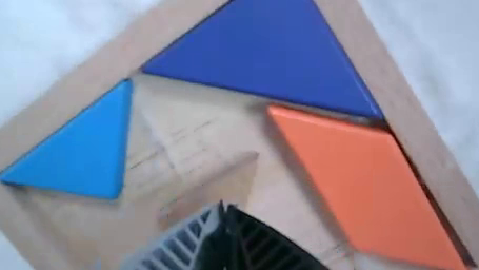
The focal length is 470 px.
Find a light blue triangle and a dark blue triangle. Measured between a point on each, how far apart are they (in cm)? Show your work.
Light blue triangle: at (80, 160), depth ≈ 13.4 cm
Dark blue triangle: at (270, 45), depth ≈ 12.6 cm
Difference in the image plane ≈ 6.1 cm
Depth difference = 13.4 - 12.6 = 0.8 cm
Distance = sqrt(difference in the image plane^2 + depth difference^2) = sqrt(6.1^2 + 0.8^2) = 6.2 cm
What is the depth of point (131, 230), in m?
0.146
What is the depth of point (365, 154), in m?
0.130
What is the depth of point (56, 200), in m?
0.145
